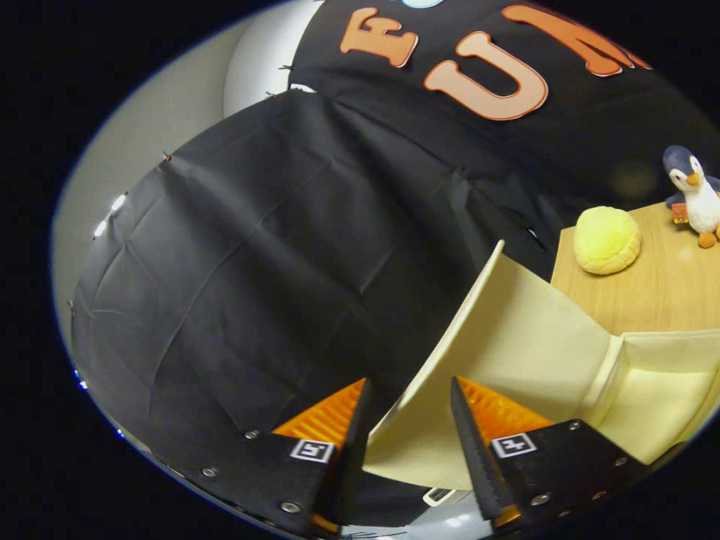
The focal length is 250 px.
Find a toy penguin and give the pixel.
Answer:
[698, 196]

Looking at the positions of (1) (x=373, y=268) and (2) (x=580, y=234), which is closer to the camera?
(2) (x=580, y=234)

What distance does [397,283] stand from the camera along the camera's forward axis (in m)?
0.720

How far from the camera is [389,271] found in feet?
2.367

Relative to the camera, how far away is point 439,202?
80.0 centimetres

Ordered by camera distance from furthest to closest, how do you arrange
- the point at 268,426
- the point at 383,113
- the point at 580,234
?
the point at 383,113
the point at 268,426
the point at 580,234

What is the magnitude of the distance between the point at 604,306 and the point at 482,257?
522 millimetres

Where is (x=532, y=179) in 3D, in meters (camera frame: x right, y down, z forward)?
(0.563, -0.368, 0.631)

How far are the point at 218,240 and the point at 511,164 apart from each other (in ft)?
3.124

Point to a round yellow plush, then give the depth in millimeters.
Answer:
[607,240], 282 millimeters

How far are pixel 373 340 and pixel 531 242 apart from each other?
71.5 cm

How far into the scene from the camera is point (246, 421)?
51.5 centimetres

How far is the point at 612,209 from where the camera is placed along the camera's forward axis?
0.961 ft

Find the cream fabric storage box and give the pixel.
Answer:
(680, 349)

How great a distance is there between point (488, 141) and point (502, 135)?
6.6cm

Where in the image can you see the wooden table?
(672, 293)

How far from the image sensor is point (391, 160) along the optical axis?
79.5 centimetres

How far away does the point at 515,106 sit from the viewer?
414 millimetres

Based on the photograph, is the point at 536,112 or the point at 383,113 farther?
the point at 383,113

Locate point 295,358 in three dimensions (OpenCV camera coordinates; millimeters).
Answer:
(-181, 261, 600)

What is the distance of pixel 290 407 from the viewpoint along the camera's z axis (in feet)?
1.834
